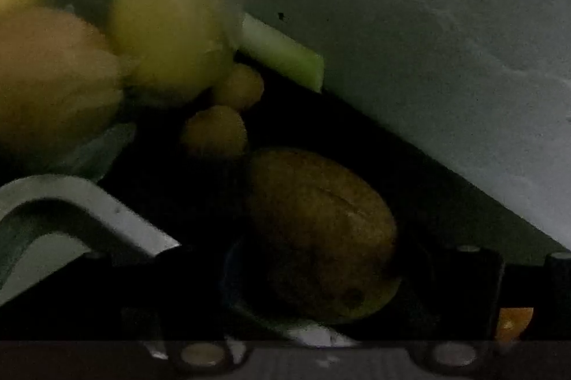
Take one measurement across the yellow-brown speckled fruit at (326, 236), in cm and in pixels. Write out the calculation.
Physical span ≈ 6.0 cm
Opposite edges: (297, 149), (354, 319)
Span in the image = sqrt((354 - 297)^2 + (319 - 149)^2) = 179 px
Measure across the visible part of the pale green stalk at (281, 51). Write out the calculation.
Physical span ≈ 1.5 cm
Opposite edges: (272, 69), (290, 38)
Span in the image = sqrt((290 - 272)^2 + (69 - 38)^2) = 36 px
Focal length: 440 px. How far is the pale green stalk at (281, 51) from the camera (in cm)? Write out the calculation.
Depth = focal length * physical span / span in the image = 440 * 1.5 / 36 = 18.3 cm
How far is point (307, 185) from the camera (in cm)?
13.7
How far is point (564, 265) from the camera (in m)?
0.090
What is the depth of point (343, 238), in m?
0.129
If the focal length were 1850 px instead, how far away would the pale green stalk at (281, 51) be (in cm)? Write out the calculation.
Depth = focal length * physical span / span in the image = 1850 * 1.5 / 36 = 77.1 cm
